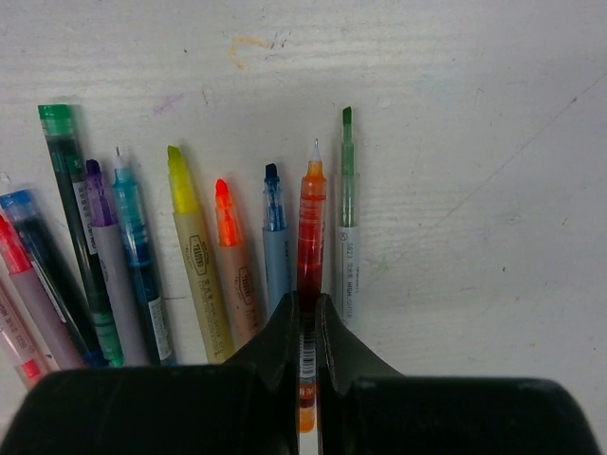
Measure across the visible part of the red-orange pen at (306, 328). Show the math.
Real size: about 12.7 cm
Edge pixels: (302, 431), (315, 143)
Size in pixels = sqrt((315 - 302)^2 + (431 - 143)^2) = 288 px
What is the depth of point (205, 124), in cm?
14.1
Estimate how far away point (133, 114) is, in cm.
14.0
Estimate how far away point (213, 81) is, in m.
0.14
